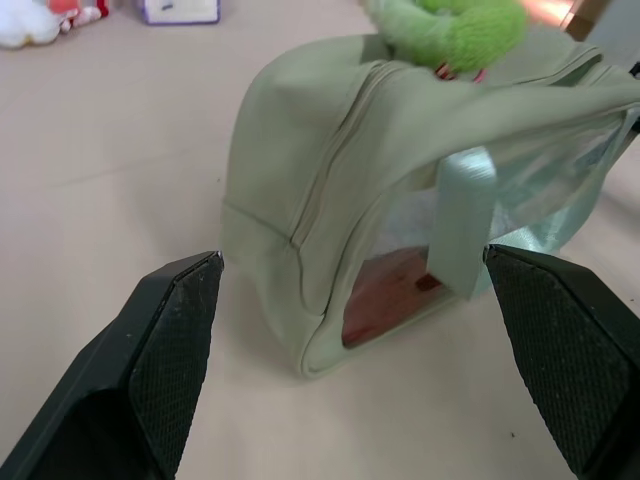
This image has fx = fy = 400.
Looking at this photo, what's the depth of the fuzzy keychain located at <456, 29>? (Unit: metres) 0.154 m
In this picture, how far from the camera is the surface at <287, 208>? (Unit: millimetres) 167 mm
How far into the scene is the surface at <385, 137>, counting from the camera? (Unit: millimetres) 141 mm
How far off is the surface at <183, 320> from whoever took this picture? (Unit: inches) 3.0 in
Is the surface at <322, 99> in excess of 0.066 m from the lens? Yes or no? yes
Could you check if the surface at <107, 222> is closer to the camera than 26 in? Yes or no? yes
